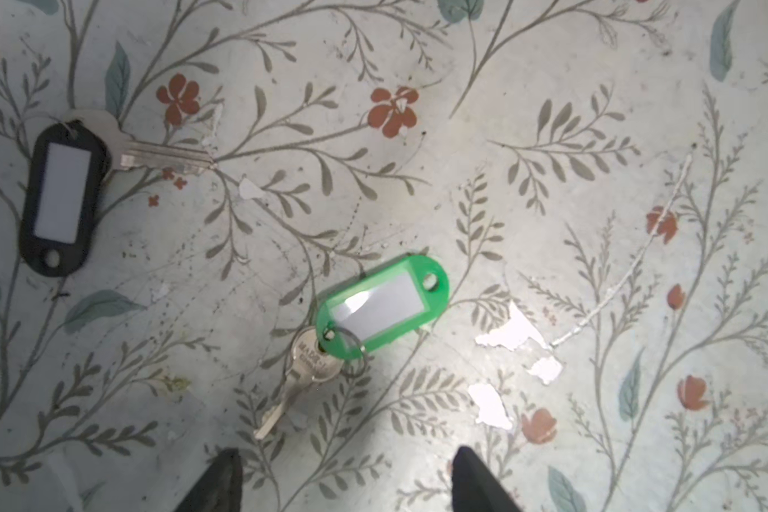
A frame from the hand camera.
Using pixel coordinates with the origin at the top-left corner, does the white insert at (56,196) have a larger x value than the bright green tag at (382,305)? no
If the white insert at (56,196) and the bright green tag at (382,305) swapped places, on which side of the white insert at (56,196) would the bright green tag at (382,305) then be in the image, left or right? left
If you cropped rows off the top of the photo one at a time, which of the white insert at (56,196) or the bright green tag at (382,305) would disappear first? the white insert
